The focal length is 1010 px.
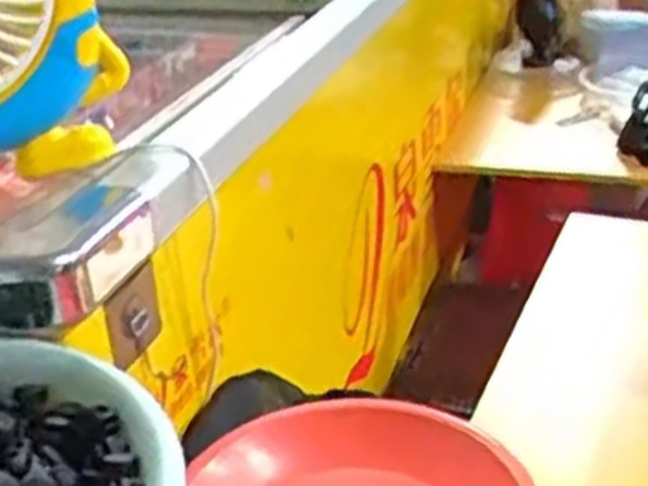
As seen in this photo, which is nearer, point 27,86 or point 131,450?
point 131,450

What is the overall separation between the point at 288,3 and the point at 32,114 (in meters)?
0.552

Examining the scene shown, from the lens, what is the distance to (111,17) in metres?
1.581

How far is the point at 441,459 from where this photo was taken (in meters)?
0.585

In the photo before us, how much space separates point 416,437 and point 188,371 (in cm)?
23.6

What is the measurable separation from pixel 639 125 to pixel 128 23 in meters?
0.914

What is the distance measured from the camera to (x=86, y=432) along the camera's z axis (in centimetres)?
50.2

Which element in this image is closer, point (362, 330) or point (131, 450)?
point (131, 450)

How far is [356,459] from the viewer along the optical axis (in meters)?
0.598

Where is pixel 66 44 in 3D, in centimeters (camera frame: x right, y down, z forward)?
(-18.0, -13.9, 71.2)

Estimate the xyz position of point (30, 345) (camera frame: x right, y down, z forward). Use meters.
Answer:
(-0.161, 0.056, 0.558)

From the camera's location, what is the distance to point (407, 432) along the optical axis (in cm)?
60.2

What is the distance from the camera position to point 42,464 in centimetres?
48.8

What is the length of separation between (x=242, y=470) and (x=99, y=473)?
0.075 metres

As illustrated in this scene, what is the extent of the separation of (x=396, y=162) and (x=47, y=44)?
864 millimetres

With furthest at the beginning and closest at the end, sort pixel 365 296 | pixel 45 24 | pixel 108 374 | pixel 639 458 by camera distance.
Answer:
1. pixel 365 296
2. pixel 639 458
3. pixel 45 24
4. pixel 108 374

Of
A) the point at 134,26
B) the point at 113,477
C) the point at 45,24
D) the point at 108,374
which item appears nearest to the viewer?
the point at 113,477

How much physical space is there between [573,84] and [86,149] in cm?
153.9

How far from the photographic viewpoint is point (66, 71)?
2.381 ft

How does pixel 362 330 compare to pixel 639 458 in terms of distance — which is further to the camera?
pixel 362 330

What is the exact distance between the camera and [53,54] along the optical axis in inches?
28.10

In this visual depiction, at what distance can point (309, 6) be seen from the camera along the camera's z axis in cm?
117.0

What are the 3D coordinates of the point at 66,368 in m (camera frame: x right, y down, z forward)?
(-0.139, 0.068, 0.551)
